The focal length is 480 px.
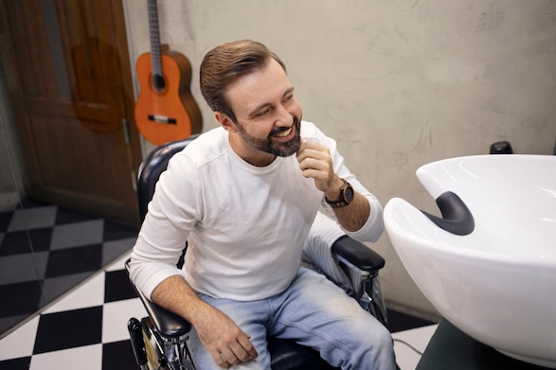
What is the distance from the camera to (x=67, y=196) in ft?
8.74

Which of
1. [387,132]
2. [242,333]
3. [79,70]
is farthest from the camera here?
[79,70]

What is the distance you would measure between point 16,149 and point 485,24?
2.06 m

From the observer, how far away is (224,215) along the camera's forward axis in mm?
1324

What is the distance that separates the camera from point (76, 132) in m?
2.68

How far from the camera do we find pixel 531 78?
1691 mm

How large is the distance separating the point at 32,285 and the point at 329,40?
1.84 m

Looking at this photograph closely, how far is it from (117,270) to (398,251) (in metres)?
2.30

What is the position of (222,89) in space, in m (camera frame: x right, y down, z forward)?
(-0.14, -0.24, 1.23)

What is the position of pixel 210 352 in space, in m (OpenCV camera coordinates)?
(-0.17, 0.42, 1.20)

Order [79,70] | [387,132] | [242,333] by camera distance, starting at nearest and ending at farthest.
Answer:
[242,333], [387,132], [79,70]

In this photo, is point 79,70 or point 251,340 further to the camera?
point 79,70

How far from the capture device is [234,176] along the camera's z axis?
1.33 meters

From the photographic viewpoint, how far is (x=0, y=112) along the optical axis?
2.09 metres

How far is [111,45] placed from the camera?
2691 millimetres

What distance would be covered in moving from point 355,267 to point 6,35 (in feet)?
6.02

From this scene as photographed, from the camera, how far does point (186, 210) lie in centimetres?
129

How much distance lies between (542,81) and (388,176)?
2.30ft

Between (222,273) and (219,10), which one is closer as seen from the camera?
(222,273)

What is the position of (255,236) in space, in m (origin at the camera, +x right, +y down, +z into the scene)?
(-0.06, 0.14, 1.35)

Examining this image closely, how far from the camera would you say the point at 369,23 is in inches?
76.6

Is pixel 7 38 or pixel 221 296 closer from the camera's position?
pixel 221 296

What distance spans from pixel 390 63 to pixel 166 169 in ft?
3.42
